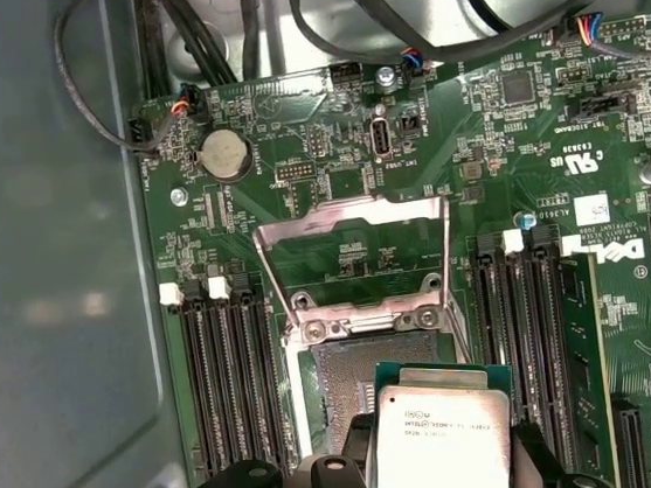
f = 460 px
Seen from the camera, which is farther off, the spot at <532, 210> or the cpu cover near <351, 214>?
the spot at <532, 210>
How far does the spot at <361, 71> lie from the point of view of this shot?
around 19.1 centimetres
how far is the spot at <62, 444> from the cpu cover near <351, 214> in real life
around 10.9 centimetres
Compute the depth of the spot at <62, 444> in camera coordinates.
around 13.6 centimetres
